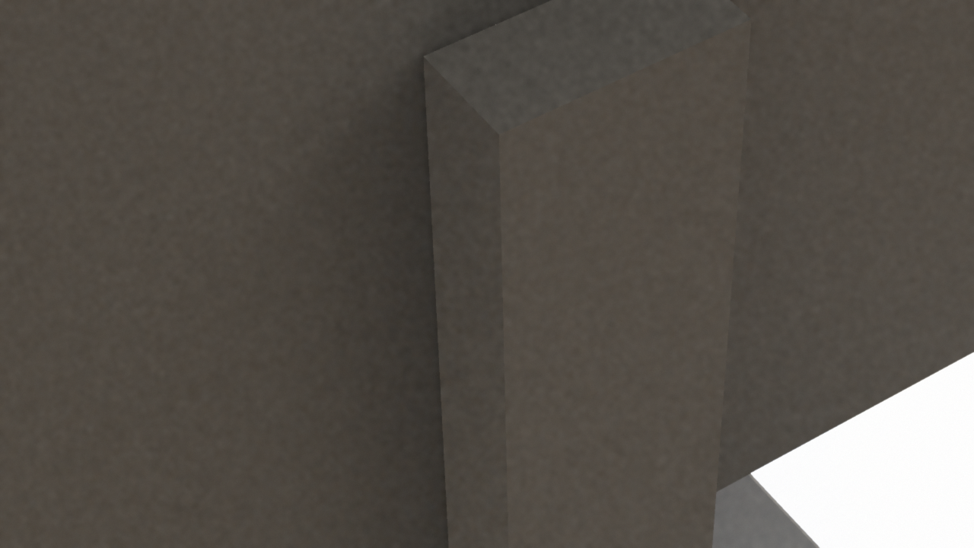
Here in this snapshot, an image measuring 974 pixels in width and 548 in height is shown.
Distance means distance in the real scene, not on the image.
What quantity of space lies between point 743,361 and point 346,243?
139 mm

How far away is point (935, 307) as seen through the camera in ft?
1.99

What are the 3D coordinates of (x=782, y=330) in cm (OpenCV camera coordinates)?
(6.9, 1.3, 57.3)

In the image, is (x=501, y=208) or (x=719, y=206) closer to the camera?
(x=501, y=208)

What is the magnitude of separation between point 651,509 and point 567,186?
113 millimetres

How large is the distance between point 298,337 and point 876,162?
150 millimetres

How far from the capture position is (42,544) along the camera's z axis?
47.1 centimetres

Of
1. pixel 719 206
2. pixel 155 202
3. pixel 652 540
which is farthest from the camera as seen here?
pixel 652 540

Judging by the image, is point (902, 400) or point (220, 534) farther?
point (902, 400)

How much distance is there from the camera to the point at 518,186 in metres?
0.44

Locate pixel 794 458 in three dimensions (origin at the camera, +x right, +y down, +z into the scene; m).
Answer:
(0.092, 0.055, 0.738)

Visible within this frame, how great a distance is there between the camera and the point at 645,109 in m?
0.45

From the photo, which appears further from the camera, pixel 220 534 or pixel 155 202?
pixel 220 534

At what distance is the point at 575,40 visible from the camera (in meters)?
0.45

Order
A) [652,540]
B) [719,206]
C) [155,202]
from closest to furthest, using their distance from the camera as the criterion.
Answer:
[155,202] < [719,206] < [652,540]

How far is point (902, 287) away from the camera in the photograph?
592mm

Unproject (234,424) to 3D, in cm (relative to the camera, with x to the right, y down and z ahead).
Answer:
(-4.9, 2.9, 48.1)

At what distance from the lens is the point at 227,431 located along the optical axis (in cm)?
48.1

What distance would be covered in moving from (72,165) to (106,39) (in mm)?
25

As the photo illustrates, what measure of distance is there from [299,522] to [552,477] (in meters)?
0.05

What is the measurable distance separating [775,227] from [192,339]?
14.8cm

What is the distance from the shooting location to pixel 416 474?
0.53 m

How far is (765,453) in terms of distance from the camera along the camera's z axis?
23.78 inches
